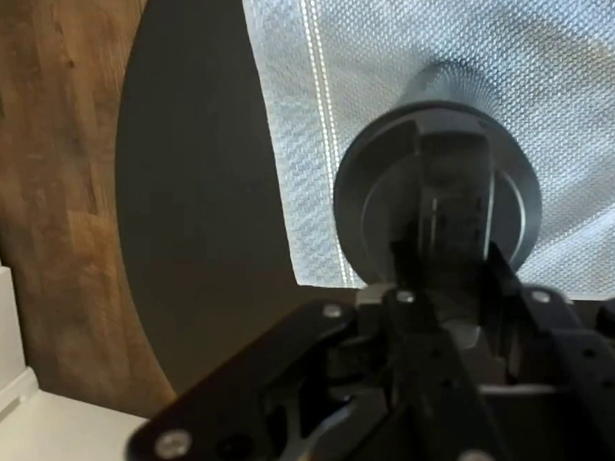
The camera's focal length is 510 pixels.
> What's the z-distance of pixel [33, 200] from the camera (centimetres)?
Somewhere near 167.9 centimetres.
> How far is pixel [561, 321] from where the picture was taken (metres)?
Roughly 0.112 metres.
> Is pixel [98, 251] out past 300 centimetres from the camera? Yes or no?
No
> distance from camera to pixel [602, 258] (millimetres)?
Approximately 458 millimetres.
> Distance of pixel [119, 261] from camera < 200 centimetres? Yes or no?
Yes
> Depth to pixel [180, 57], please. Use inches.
20.1 inches or so.
